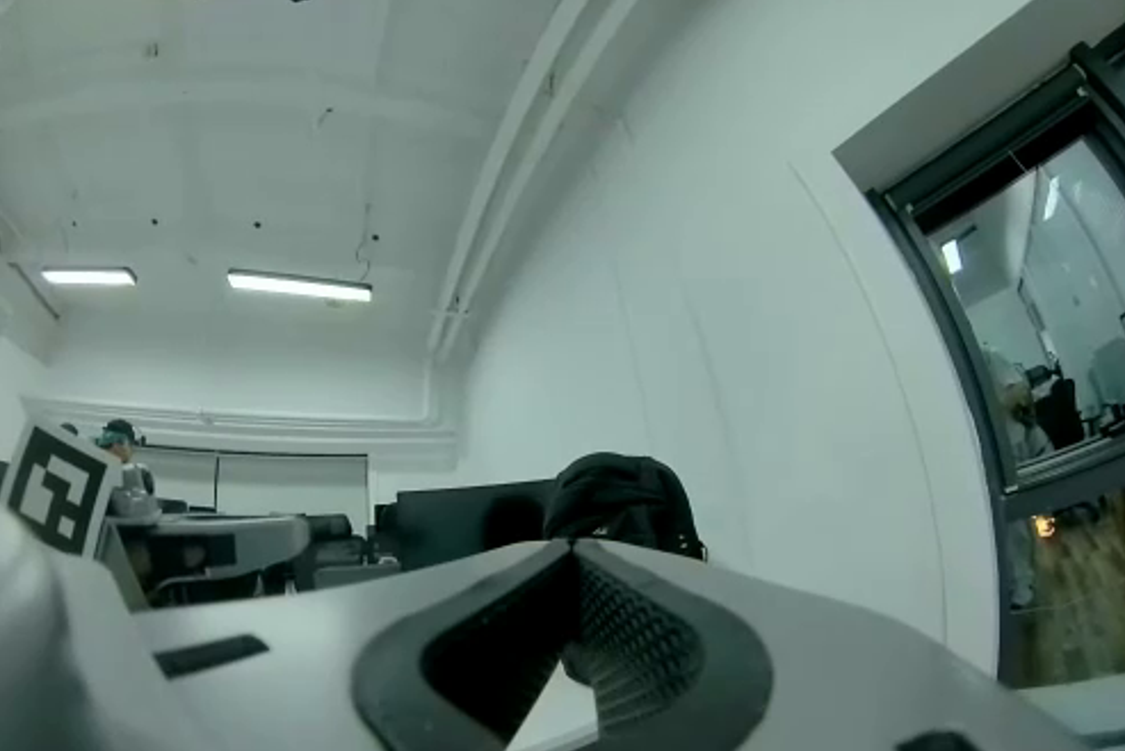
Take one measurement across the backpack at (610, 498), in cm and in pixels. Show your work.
Actual size ≈ 28.4 cm
Edges: (551, 490), (691, 511)
Size in pixels = √((691 − 551)² + (511 − 490)²) = 142 px
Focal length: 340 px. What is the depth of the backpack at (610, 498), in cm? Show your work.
Depth = focal length × actual size / size in pixels = 340 × 28.4 / 142 = 68.0 cm
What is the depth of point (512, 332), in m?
2.473
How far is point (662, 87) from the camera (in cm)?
113.7
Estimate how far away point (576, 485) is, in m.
0.664
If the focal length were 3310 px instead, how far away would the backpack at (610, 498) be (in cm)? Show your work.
Depth = focal length × actual size / size in pixels = 3310 × 28.4 / 142 = 662.0 cm
